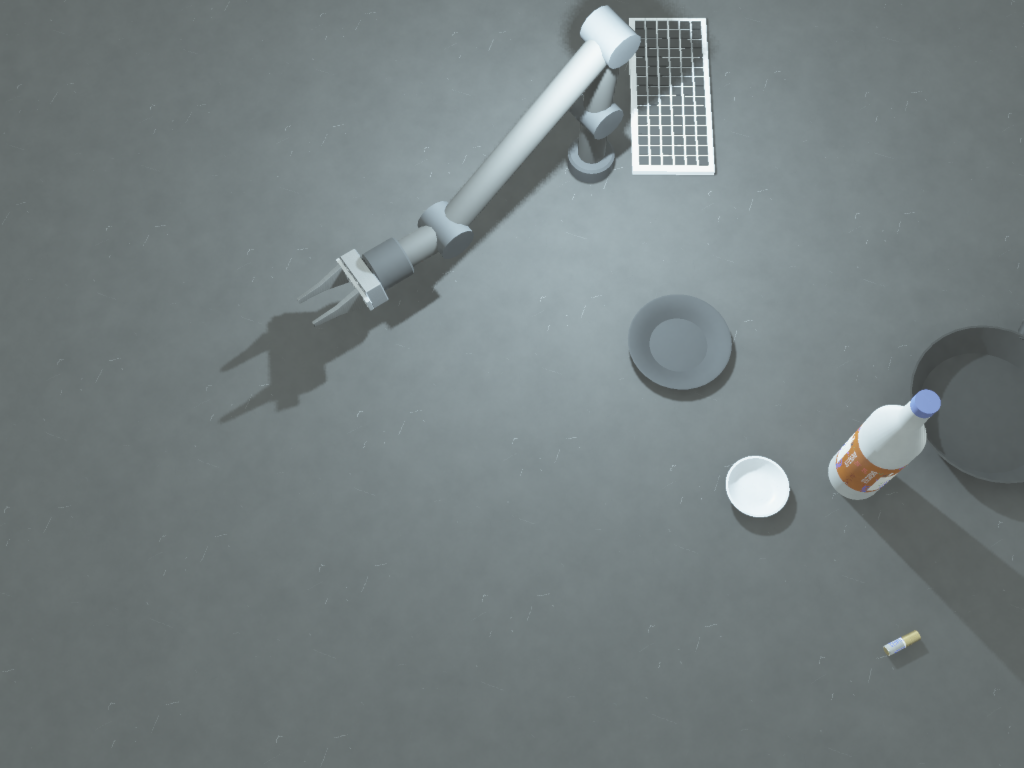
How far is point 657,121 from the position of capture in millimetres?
1759

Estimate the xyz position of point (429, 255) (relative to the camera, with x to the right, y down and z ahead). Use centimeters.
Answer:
(-11.8, -18.3, 154.9)

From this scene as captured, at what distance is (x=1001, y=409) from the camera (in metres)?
1.589

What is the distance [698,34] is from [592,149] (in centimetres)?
32.8

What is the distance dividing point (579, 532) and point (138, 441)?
2.150 feet

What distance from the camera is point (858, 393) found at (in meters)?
1.604

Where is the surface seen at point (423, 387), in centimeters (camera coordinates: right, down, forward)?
(-13.1, 0.5, 161.4)

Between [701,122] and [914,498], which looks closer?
[914,498]

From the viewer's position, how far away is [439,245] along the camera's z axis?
5.048 ft

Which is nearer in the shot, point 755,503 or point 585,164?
point 755,503

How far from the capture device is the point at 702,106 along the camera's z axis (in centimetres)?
176.8

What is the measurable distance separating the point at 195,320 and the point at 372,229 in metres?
0.306

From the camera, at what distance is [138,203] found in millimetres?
1732

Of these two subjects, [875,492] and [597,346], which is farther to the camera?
[597,346]

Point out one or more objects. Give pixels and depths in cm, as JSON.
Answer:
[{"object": "keyboard", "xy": [671, 98], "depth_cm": 177.8}, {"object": "bottle", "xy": [882, 446], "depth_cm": 136.7}]

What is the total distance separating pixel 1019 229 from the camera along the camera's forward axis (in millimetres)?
1700

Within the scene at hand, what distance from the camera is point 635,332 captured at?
5.336 ft

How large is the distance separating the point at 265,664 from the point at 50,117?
97.9cm
